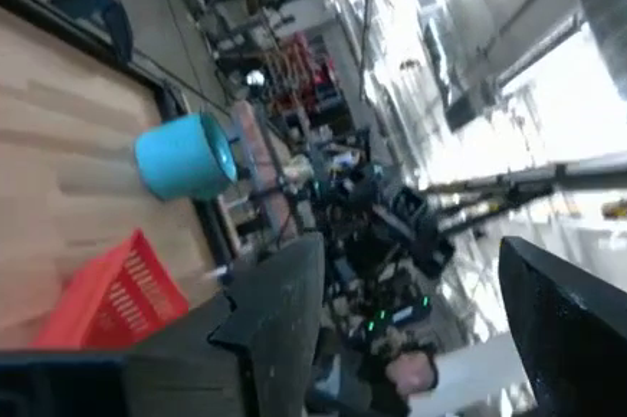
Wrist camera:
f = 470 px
Relative to the gripper, the red basket at pixel (121,299) is on the left.
In the wrist camera image, the vertical offset of the red basket at pixel (121,299) from the gripper's pointing line is 18.5 centimeters down.
Projected onto the approach axis, the distance from the fingertips to the red basket at pixel (121,299) comes to 25.3 centimeters.
